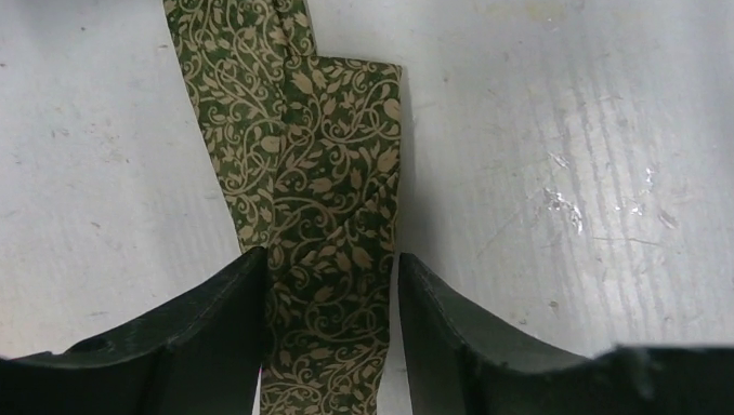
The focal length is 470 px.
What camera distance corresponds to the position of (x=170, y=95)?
162 millimetres

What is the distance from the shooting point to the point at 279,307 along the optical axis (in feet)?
0.463

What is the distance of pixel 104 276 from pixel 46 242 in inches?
1.12

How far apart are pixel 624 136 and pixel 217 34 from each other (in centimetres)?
13.1

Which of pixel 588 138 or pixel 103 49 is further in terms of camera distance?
pixel 103 49

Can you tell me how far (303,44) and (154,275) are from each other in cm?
10.1

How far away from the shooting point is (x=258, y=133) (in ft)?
0.503

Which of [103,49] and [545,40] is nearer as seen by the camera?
[545,40]

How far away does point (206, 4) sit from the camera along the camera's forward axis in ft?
0.491

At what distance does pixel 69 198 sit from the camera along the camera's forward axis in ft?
0.573

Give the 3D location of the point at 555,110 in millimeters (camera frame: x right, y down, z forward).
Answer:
(57, -29, 143)

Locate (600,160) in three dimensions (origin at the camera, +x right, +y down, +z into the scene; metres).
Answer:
(0.070, -0.014, 0.143)

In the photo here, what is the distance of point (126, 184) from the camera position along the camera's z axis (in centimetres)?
17.0

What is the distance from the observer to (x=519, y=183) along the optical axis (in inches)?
5.82

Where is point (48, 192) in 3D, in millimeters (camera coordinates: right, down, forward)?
(-124, -6, 176)

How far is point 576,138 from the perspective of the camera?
14.3cm

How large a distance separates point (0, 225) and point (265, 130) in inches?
4.84

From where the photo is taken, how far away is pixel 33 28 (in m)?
0.167

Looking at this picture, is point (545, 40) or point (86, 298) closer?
point (545, 40)

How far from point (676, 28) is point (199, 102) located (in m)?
0.147

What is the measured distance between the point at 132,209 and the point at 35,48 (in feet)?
0.231
